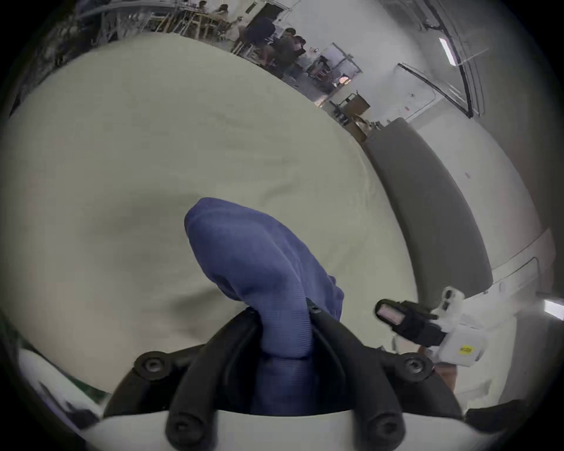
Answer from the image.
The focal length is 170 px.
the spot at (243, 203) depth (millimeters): 274
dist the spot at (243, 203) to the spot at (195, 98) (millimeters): 334
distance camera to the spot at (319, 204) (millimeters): 418
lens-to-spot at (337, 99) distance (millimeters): 5645
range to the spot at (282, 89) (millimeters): 776
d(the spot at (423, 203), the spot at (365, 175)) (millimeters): 457
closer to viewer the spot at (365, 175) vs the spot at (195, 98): spot at (195, 98)
